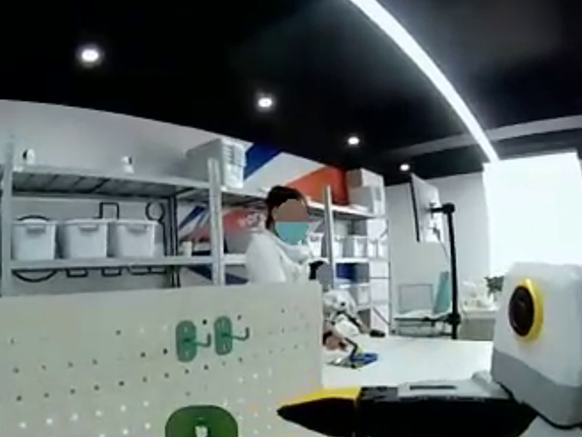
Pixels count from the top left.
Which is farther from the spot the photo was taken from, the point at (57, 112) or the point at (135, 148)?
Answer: The point at (135, 148) is more distant.
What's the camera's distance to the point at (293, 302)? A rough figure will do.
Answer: Looks like 0.5 m.
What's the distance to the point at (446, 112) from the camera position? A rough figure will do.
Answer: 4.5 m or so.
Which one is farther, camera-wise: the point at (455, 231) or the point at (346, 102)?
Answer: Probably the point at (455, 231).
